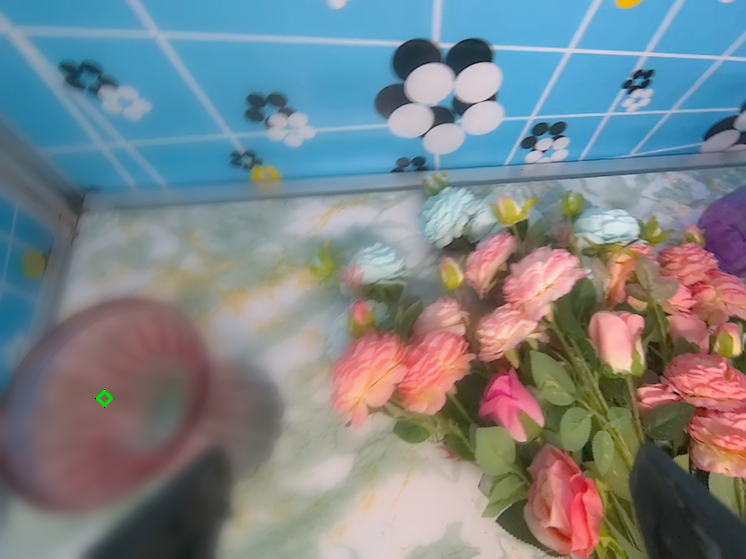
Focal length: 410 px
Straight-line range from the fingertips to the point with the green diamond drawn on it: 0.253 m.
